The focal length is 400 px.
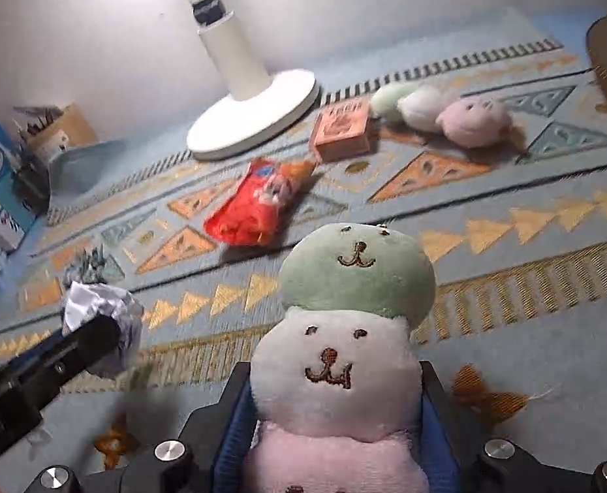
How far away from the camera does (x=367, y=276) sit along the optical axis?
0.12 meters

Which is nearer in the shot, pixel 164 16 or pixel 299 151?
pixel 299 151

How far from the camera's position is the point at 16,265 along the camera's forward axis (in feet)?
1.60

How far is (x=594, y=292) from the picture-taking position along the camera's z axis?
0.15 metres

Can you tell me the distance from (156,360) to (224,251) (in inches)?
3.49

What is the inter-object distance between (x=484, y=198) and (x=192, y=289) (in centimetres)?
19.4

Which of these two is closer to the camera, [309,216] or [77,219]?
[309,216]

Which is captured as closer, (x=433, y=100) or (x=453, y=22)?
(x=433, y=100)

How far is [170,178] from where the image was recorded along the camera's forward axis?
1.339ft

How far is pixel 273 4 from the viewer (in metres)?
0.41

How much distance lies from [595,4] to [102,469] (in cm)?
66.9

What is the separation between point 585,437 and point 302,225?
203 millimetres

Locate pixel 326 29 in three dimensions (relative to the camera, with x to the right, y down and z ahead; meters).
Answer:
(0.023, -0.260, 0.431)

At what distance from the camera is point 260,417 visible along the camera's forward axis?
10.2cm

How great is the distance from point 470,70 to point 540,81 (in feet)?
0.23

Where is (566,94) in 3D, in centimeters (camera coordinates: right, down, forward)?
(20.1, -12.2, 24.8)

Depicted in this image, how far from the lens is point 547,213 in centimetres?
18.6

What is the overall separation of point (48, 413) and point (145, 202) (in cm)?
23.3

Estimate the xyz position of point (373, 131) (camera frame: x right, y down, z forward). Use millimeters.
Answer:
(54, -92, 308)

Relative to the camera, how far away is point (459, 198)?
8.72 inches

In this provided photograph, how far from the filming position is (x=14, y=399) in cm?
12.3

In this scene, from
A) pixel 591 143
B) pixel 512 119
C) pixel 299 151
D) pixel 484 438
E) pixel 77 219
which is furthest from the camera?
pixel 77 219

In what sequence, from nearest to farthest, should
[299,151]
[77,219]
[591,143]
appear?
[591,143] < [299,151] < [77,219]
